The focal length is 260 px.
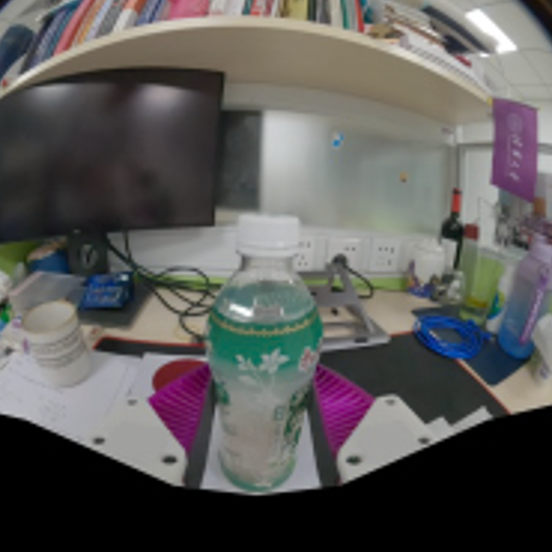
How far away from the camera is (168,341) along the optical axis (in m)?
0.380

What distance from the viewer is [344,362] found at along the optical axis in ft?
1.176

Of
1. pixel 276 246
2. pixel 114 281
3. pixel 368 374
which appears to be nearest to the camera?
pixel 276 246

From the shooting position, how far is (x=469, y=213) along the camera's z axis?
1.805 feet

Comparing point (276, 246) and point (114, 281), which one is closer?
point (276, 246)

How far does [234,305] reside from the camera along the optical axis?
0.102 meters

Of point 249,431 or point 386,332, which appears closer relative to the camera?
point 249,431

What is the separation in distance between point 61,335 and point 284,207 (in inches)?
19.76

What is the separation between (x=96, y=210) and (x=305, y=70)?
0.471 meters

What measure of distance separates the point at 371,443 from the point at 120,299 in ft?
1.514

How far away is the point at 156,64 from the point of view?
1.024 ft

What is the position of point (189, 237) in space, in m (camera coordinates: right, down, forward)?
(-0.188, -0.083, 0.543)

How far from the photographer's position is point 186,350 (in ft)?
1.188

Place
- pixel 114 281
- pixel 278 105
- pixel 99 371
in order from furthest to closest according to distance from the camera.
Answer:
1. pixel 278 105
2. pixel 114 281
3. pixel 99 371

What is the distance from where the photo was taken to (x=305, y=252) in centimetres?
58.2

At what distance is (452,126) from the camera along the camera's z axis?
51.4cm

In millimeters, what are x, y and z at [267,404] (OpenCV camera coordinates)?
(-3, 60, 111)

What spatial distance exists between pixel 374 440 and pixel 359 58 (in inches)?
18.74

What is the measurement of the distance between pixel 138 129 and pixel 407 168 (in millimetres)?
623

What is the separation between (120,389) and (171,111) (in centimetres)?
45.6

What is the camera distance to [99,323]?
1.227 feet

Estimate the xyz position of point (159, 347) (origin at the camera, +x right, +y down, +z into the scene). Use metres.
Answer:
(-0.174, 0.111, 0.358)
